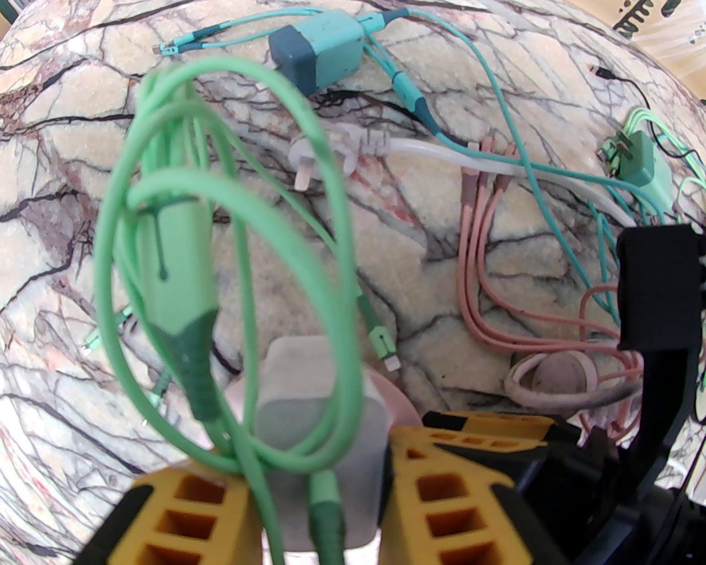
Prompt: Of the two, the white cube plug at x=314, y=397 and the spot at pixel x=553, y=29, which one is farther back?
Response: Looking at the white cube plug at x=314, y=397 and the spot at pixel x=553, y=29, the one further back is the spot at pixel x=553, y=29.

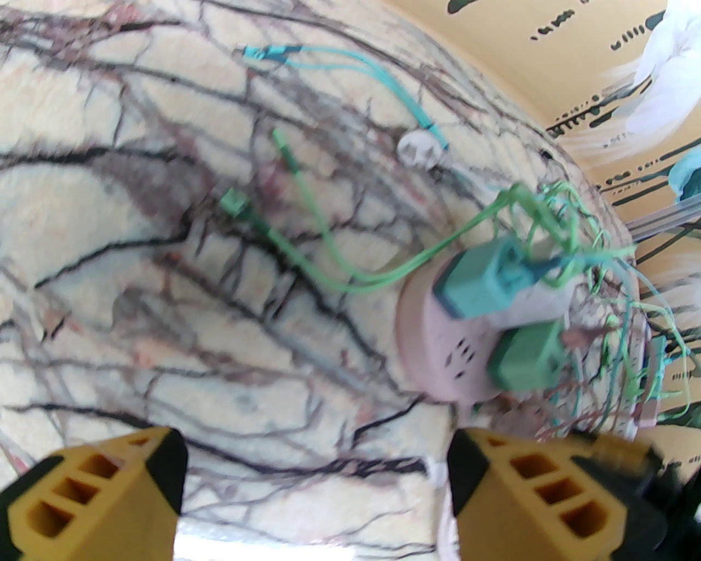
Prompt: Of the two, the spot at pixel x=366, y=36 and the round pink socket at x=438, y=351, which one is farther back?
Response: Looking at the spot at pixel x=366, y=36 and the round pink socket at x=438, y=351, the one further back is the spot at pixel x=366, y=36.

